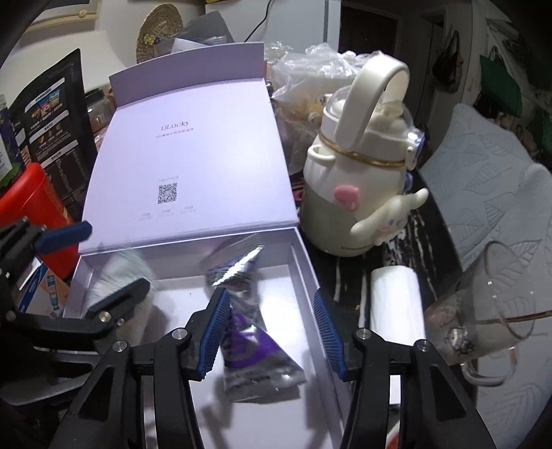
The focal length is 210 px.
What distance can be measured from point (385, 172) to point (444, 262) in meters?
0.193

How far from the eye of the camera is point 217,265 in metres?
0.161

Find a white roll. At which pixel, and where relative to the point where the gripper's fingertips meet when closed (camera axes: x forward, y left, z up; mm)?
(396, 304), offset (31, -111, -25)

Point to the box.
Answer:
(300, 276)

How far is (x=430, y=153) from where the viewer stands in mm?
1519

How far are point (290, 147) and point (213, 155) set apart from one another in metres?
0.138

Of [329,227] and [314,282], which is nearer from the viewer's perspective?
[314,282]

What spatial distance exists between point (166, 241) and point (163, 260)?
24 mm

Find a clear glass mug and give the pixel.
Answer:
(490, 311)

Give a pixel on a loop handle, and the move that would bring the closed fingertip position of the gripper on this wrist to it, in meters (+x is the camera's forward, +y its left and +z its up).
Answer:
[365, 106], offset (-0.025, -0.057, 0.116)

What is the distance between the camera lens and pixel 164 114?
8.05 inches

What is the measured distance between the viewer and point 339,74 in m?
0.189

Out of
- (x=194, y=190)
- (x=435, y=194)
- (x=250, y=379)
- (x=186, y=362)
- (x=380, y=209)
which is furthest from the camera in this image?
(x=435, y=194)

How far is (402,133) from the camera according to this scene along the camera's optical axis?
121mm

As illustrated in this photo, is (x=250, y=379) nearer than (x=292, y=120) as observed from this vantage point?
Yes

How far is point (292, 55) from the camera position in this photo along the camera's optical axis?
211mm

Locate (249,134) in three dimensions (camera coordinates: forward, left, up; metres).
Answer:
(0.200, 0.022, 0.103)

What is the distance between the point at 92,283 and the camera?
0.160 meters

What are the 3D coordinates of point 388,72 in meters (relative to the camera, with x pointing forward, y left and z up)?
(0.087, -0.072, 0.101)

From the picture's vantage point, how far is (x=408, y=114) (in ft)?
0.416
